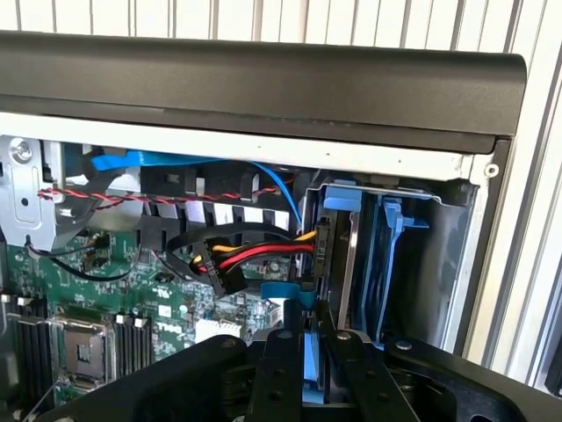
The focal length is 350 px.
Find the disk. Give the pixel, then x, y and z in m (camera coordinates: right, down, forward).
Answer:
[342,265], at (0.030, 0.025, 0.169)

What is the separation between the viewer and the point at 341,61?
0.433 feet

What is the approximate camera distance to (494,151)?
5.05 inches

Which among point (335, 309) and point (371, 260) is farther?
point (371, 260)

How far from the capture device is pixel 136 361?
37.1 centimetres

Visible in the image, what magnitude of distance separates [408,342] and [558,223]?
0.271 meters

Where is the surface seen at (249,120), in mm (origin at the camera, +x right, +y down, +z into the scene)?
(-13, -39, 143)

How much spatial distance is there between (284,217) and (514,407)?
0.527ft

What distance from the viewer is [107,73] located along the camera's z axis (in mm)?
149

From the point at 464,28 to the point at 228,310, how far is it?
1.045ft

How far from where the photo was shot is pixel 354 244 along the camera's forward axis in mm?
167

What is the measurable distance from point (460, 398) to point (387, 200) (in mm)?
106

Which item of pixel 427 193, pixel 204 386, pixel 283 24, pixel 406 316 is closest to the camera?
pixel 204 386

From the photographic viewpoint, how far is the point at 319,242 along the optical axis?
0.158m

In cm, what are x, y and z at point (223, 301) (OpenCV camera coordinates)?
(-5.6, 8.5, 33.7)

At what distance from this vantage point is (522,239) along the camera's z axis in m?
0.296

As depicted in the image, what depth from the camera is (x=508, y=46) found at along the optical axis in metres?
0.267

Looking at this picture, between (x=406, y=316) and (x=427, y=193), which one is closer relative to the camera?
(x=427, y=193)
